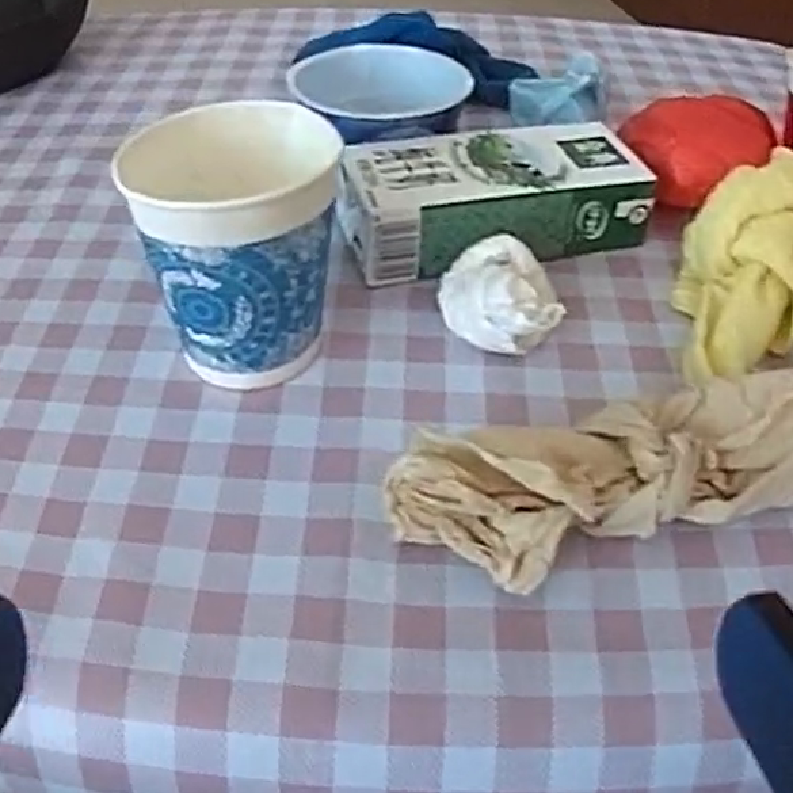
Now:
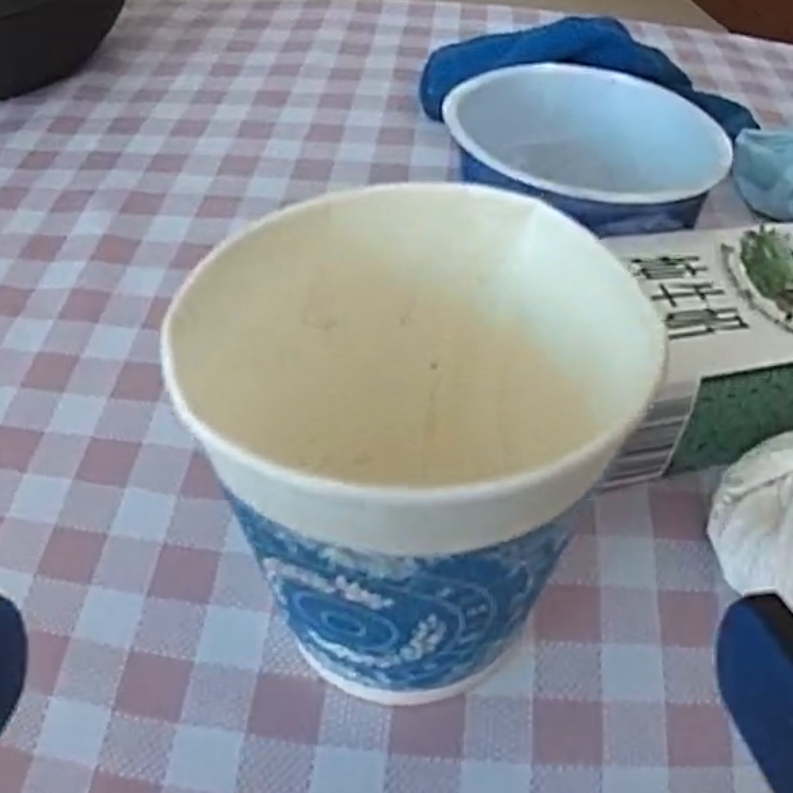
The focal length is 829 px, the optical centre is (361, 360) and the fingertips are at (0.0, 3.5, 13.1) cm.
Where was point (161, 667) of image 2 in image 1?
[112, 382]
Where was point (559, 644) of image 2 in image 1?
[341, 361]
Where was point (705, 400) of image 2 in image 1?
[427, 223]
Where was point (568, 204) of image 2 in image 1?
[353, 123]
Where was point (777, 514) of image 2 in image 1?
[469, 280]
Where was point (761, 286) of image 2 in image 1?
[476, 161]
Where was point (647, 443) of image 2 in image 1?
[394, 251]
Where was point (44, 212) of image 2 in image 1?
[33, 163]
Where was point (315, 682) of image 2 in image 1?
[198, 382]
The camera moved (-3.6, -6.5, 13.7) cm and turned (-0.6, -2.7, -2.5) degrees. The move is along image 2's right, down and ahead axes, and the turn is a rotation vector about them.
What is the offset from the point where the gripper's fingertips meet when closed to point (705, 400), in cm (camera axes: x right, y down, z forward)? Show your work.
Match in image 1: (427, 223)
Lens distortion: too large to triangulate
Depth by eye ≈ 17.9 cm
Right of the camera ≈ 7.9 cm
Down from the camera ≈ 0.9 cm
From the fingertips = (right, down, depth) - fingertips = (7.9, 0.9, 17.9) - (0.0, 3.5, 13.1) = (7.9, -2.6, 4.8) cm
Between the fingers? no
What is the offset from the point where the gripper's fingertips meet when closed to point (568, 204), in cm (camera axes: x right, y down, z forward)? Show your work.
Match in image 1: (353, 123)
Lens distortion: small
Without the rotation = (353, 123) rotated by (0.6, 2.7, 2.5) degrees = (403, 114)
Parallax in x = 403 - 568 = -165 px
Pixels from centre = 403 - 361 = 42 px
Depth = (focal length · move right - pixels from centre · move ahead) / parallax = (829 · (-3.6) - 42 · 13.7) / (-165) = (-2984.4 - 575.4) / (-165) = -3559.8 / (-165) = 21.6 cm
Right of the camera ≈ 5.6 cm
Down from the camera ≈ -4.2 cm
From the fingertips = (right, down, depth) - fingertips = (5.6, -4.2, 21.6) - (0.0, 3.5, 13.1) = (5.6, -7.7, 8.5) cm
Between the fingers? no
